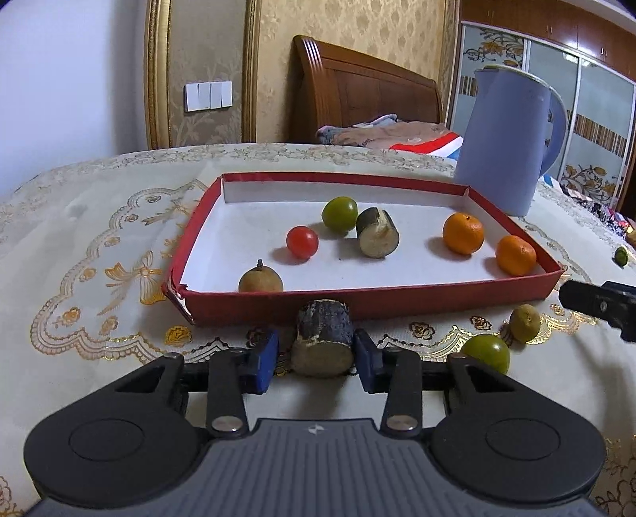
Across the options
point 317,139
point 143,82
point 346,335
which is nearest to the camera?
point 346,335

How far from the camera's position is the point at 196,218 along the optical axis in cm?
23.2

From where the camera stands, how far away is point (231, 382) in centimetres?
7.8

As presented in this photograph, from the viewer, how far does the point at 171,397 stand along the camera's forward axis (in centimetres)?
6.9

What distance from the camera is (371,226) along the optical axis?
0.790ft

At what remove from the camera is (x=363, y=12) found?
1188mm

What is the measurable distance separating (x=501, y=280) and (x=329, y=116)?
1.16m

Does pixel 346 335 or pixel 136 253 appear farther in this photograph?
pixel 136 253

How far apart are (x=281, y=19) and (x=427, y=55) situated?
5.616ft

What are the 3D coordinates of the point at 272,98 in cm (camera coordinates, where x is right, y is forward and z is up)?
(-17.0, 104.6, 65.9)

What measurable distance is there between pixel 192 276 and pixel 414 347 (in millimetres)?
157

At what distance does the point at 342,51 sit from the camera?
3.778ft

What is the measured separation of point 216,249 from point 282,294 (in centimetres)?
11.5

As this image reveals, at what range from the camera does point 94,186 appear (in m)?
0.37

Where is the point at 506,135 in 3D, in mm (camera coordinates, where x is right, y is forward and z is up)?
(288, 350, 193)

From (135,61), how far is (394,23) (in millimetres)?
1661

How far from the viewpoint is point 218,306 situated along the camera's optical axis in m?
0.16

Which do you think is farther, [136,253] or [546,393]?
[136,253]

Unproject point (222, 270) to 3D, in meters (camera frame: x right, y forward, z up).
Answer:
(-0.073, 0.227, -0.005)

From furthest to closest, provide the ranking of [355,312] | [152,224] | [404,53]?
[404,53]
[152,224]
[355,312]

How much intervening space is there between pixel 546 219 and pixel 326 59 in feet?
3.66

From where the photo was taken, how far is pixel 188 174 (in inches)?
16.14

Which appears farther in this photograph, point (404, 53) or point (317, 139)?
point (404, 53)
